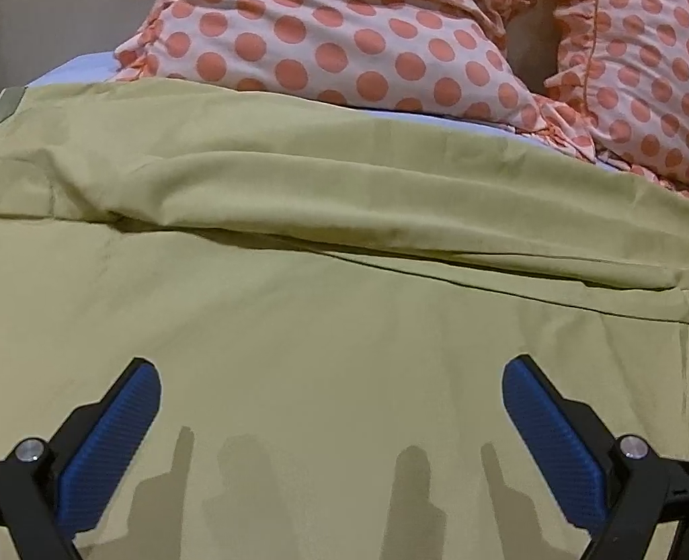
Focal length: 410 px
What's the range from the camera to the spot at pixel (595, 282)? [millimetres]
224 mm or so.

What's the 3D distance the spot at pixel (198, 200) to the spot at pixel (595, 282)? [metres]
Somewhere around 0.237 m.

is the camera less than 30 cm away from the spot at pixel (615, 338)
yes

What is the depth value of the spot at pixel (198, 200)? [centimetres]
Looks like 19.5 cm.

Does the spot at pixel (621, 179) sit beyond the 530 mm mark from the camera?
no

